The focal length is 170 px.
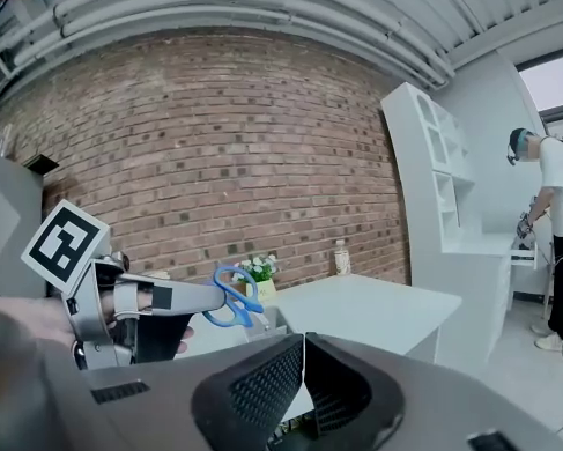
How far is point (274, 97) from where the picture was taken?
902 millimetres

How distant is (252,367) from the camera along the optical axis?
61mm

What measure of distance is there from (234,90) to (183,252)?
0.86 metres

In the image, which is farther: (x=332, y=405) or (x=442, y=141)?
(x=442, y=141)

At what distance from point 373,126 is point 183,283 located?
144.4 cm

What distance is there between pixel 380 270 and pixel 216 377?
1173 mm

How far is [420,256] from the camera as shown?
92.5cm

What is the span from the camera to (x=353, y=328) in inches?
13.86

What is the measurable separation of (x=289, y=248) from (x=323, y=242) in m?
0.19

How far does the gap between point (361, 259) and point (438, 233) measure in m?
0.51

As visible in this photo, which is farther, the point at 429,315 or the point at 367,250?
the point at 367,250

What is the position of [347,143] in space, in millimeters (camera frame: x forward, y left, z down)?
(1006, -397, -519)

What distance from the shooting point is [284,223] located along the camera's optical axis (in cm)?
84.8

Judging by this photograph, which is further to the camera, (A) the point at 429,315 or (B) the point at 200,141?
(B) the point at 200,141

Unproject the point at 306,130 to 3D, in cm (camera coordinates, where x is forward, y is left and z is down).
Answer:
(93.5, -13.2, -54.4)

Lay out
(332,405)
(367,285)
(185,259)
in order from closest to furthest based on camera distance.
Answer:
(332,405) < (367,285) < (185,259)

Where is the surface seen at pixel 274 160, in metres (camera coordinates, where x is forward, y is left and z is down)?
(0.865, 0.038, -0.327)

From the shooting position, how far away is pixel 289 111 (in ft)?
3.01

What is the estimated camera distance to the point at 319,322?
422 mm

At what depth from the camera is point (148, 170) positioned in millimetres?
701

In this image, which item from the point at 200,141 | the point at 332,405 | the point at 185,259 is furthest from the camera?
the point at 200,141

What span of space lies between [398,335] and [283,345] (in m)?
0.35

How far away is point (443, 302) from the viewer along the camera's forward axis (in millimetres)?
332
